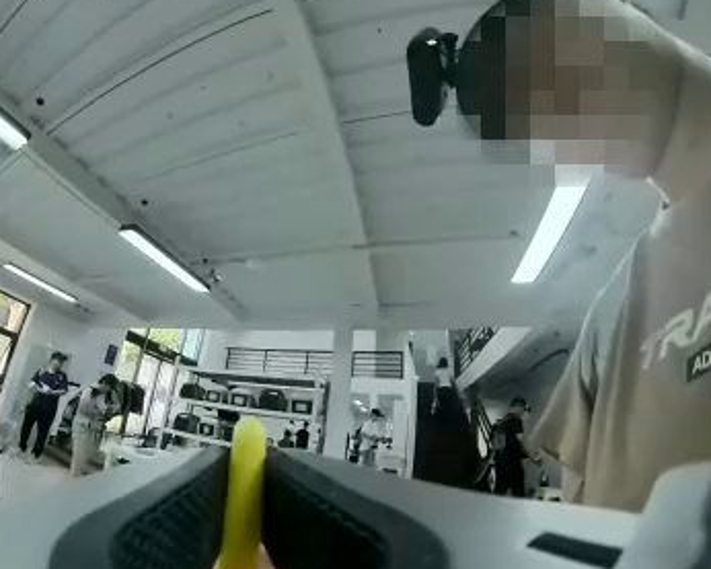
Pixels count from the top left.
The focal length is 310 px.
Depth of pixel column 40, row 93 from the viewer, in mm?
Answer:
I'd estimate 1124 mm.
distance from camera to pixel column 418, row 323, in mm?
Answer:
Around 4134 mm.
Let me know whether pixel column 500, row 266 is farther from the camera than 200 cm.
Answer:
Yep.
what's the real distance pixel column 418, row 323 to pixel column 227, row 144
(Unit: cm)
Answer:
314.6 cm
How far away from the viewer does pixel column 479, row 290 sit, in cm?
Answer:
Looks like 371.1 cm.
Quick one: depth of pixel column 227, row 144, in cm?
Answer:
Its depth is about 183.4 cm.
